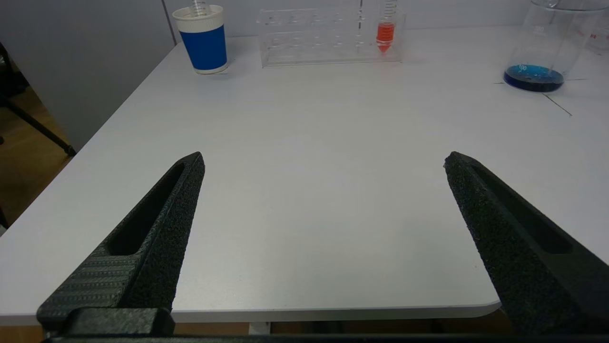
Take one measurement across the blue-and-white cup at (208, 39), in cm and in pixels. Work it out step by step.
Actual size ≈ 6.7 cm
Edges: (183, 42), (225, 38)
Apparent size = √((225 − 183)² + (42 − 38)²) = 42 px
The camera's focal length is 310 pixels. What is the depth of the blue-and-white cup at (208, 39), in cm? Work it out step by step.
Depth = focal length × actual size / apparent size = 310 × 6.7 / 42 = 49.5 cm
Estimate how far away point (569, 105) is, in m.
0.392
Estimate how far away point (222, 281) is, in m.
0.234
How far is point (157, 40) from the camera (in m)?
0.723
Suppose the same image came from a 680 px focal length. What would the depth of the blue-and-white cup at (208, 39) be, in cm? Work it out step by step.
Depth = focal length × actual size / apparent size = 680 × 6.7 / 42 = 108.5 cm
